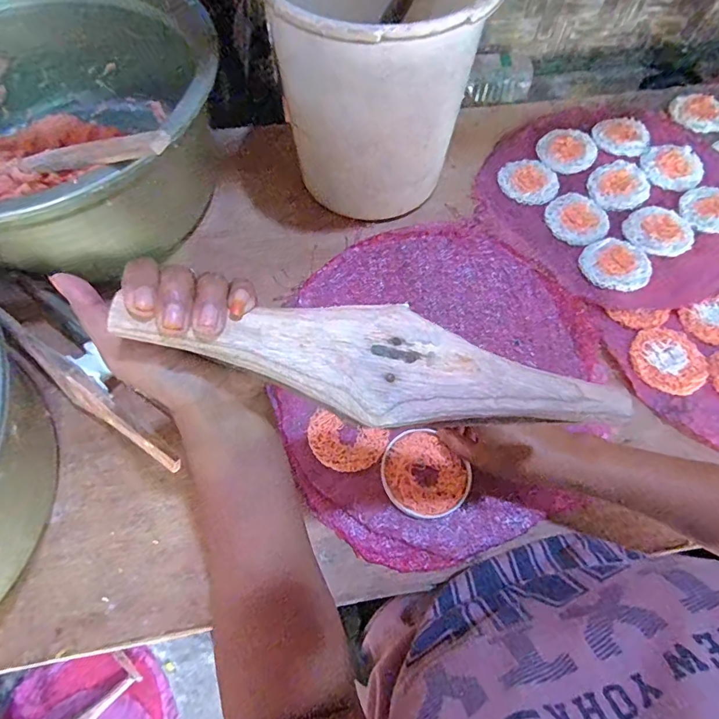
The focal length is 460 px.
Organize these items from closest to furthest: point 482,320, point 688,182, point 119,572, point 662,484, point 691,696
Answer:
1. point 691,696
2. point 662,484
3. point 119,572
4. point 482,320
5. point 688,182

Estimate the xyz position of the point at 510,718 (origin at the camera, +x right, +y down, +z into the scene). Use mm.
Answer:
(71, 168, 215)

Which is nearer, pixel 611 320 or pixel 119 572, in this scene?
pixel 119 572

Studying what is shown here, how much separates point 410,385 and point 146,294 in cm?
14.2

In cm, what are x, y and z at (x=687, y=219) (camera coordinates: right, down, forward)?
(43.3, -18.5, 60.7)

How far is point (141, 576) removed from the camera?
1.393 feet

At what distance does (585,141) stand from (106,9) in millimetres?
677

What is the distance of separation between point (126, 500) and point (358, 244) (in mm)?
390

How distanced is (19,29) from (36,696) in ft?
4.66

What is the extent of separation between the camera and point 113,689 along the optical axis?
1186 millimetres

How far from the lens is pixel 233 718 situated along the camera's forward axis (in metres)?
0.28

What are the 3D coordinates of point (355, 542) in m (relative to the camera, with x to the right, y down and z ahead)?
(-0.004, 0.174, 0.438)

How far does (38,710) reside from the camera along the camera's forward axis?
3.709ft

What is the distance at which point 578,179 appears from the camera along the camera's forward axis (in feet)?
2.10

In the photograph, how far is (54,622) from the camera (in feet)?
1.32

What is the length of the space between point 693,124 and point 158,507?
0.90m

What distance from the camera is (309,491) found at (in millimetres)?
456

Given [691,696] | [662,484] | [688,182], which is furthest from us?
[688,182]

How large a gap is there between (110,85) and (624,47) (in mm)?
898

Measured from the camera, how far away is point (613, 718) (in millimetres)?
207

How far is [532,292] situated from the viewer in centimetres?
56.1
